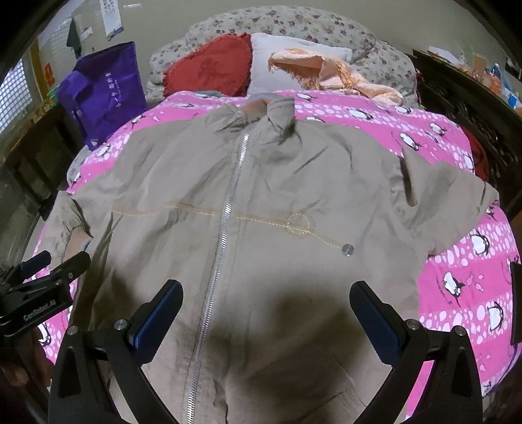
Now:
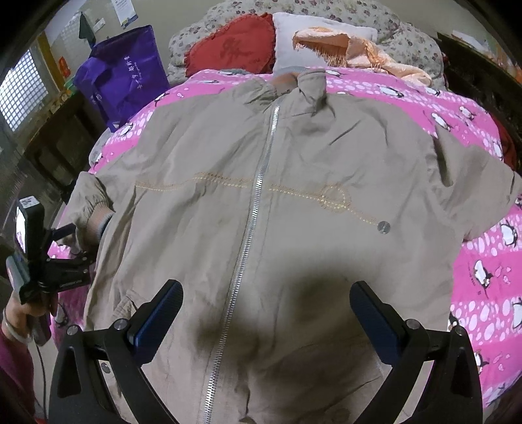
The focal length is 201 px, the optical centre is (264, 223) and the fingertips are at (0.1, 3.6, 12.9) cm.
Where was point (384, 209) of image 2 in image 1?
[347, 232]
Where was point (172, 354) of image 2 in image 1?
[151, 373]
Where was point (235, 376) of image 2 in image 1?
[212, 391]
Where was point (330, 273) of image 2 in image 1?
[296, 295]
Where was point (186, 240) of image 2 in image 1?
[159, 266]
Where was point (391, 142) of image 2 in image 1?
[356, 167]
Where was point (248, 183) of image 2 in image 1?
[217, 212]
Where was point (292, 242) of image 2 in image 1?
[259, 267]
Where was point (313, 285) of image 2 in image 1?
[280, 306]
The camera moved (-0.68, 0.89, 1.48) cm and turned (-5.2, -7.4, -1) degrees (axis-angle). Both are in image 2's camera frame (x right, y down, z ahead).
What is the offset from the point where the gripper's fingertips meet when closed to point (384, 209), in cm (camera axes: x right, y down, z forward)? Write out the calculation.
Same point in image 1: (347, 232)
Lens distortion: too large to triangulate
Depth: about 19.4 cm
Right of the camera: about 13.2 cm
Down from the camera: about -1.6 cm
Offset = (right, down, depth) - fingertips = (13.2, -1.6, 19.4) - (0.1, 3.6, 12.9) = (13.1, -5.2, 6.5) cm
Would closing now pinch that exact spot? no
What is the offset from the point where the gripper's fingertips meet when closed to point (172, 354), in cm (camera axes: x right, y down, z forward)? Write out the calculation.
Same point in image 1: (151, 373)
Lens distortion: too large to triangulate
Depth: about 14.6 cm
Right of the camera: about -8.8 cm
Down from the camera: about 12.5 cm
Offset = (right, down, depth) - fingertips = (-8.8, 12.5, 14.6) - (0.1, 3.6, 12.9) = (-8.9, 8.9, 1.7) cm
Would closing now pinch that exact spot? no
